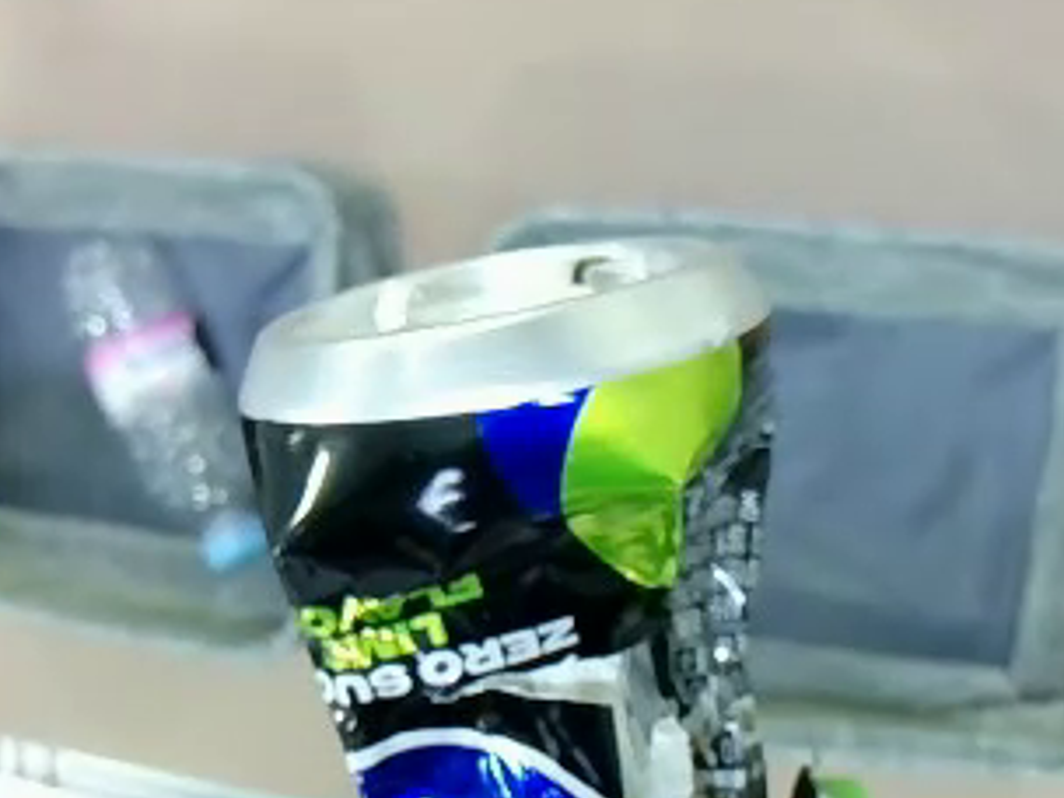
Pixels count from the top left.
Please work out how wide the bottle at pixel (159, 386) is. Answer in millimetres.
57

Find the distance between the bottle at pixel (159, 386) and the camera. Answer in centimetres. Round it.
59

